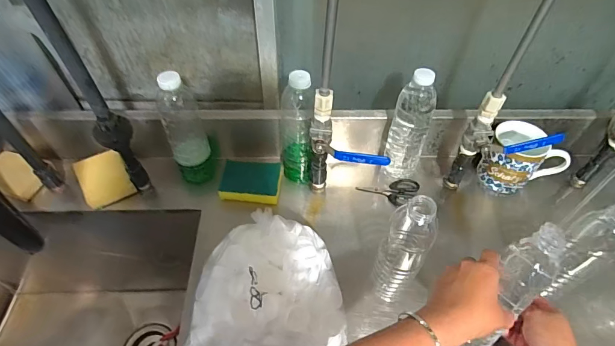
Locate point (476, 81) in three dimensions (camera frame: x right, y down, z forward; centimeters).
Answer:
(31.0, -16.7, 68.0)

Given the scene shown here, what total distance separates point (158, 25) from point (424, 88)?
462 mm

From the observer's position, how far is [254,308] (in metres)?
0.448

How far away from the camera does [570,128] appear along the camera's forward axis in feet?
2.236

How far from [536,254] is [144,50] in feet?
2.301

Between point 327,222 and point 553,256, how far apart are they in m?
0.333

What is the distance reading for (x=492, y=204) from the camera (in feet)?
2.212

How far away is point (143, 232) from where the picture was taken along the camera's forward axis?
94.4 centimetres

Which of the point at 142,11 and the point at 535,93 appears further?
the point at 535,93

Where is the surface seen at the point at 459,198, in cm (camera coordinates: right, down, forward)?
(29.0, 4.9, 69.7)

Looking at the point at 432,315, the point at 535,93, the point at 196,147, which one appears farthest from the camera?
the point at 535,93

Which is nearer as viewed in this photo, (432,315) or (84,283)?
(432,315)

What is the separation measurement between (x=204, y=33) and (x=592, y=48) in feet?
2.246

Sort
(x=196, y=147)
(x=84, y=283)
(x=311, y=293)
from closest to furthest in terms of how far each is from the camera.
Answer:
1. (x=311, y=293)
2. (x=196, y=147)
3. (x=84, y=283)

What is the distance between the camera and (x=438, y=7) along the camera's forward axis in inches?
23.86

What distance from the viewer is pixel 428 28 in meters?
0.632

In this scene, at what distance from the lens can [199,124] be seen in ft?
2.055

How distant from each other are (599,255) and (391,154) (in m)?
0.331

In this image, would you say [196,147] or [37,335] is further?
[37,335]

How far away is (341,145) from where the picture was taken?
0.684 m

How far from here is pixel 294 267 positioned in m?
0.479

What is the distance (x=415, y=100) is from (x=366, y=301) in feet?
1.027

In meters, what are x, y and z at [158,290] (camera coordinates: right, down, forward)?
(-0.388, 0.310, 0.968)
